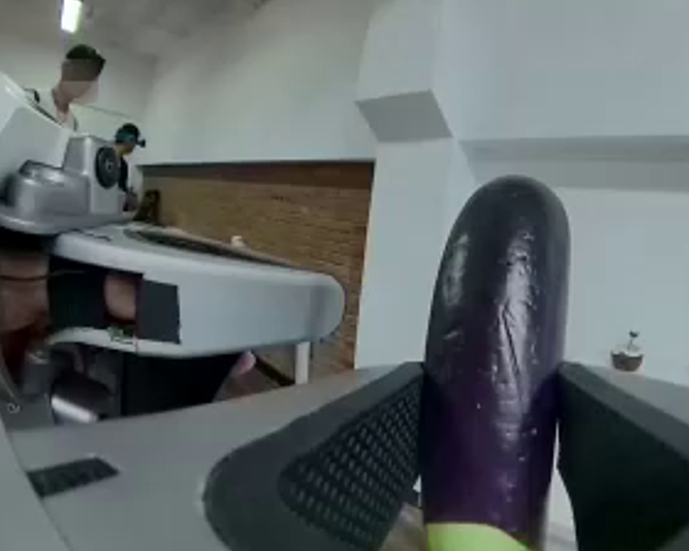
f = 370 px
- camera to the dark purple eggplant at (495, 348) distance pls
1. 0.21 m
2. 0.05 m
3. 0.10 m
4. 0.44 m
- 3
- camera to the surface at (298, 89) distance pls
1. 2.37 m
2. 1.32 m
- 1
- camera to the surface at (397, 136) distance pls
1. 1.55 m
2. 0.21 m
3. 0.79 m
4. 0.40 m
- 1
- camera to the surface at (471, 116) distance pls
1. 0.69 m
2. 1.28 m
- 2
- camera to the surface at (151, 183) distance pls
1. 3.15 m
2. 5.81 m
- 2
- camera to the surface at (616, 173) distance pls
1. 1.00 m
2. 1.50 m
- 1
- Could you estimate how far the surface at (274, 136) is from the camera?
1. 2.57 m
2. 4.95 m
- 1
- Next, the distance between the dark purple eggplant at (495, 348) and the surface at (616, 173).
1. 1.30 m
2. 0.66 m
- 1
